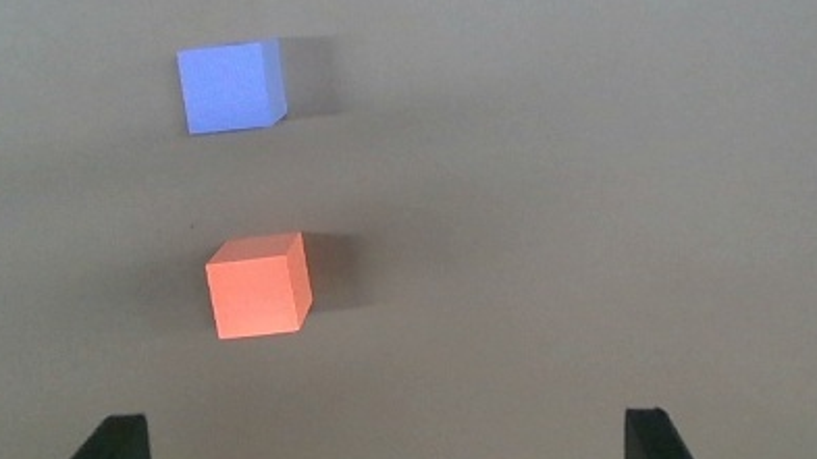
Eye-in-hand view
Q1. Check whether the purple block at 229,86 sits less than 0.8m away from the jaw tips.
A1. Yep.

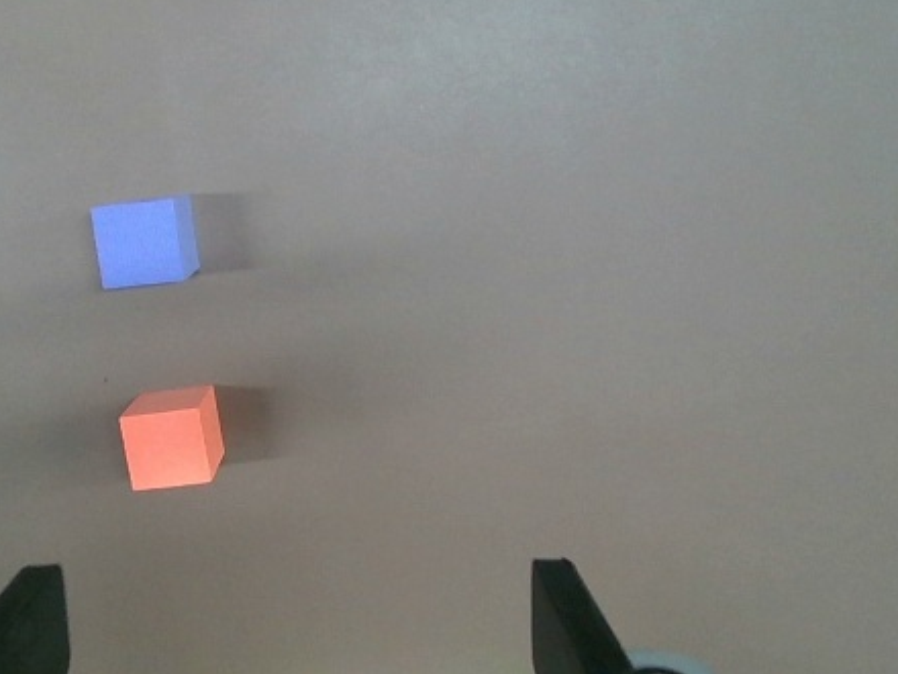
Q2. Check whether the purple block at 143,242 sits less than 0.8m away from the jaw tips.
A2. Yep.

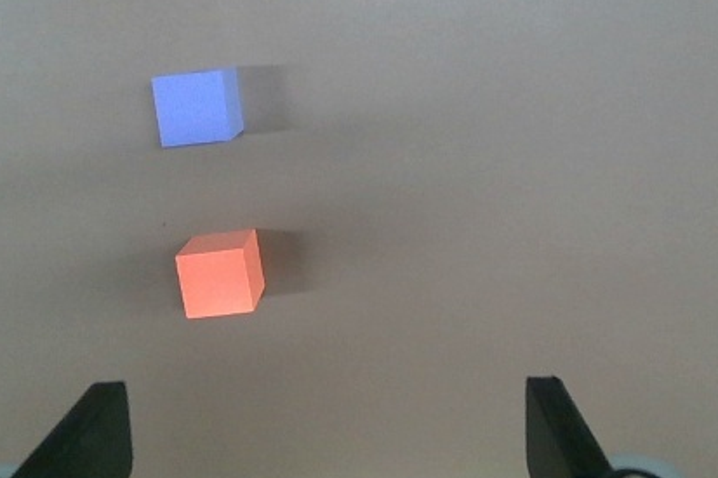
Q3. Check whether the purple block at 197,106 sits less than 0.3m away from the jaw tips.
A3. Nope.

